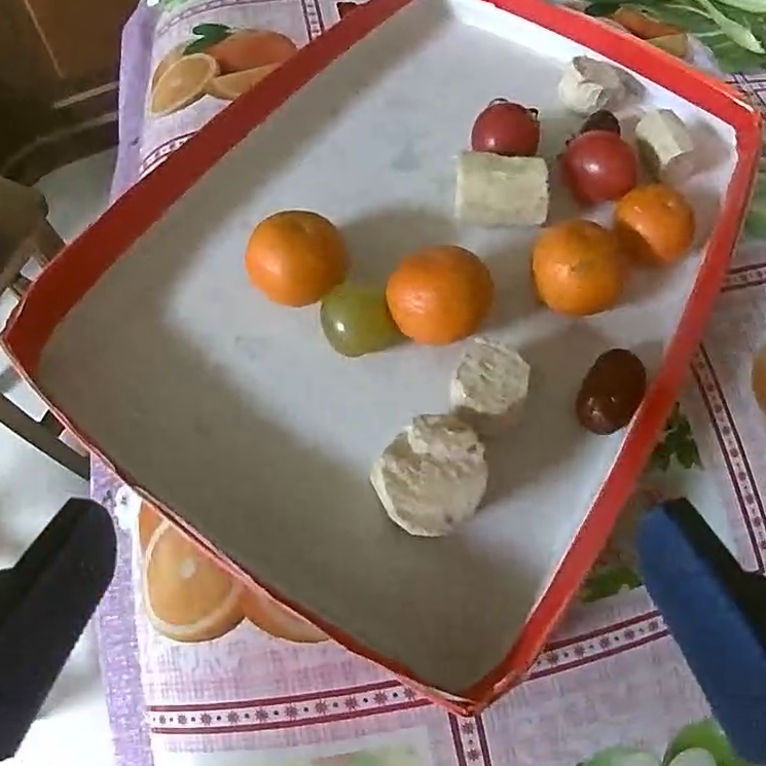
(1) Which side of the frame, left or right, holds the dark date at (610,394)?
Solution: right
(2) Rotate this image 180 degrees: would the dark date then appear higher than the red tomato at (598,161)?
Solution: yes
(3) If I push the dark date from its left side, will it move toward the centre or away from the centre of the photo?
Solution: away from the centre
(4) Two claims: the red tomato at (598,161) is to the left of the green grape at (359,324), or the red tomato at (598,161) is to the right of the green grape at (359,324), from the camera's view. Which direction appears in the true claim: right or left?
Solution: right
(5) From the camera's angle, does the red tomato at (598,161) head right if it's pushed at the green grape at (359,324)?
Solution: no
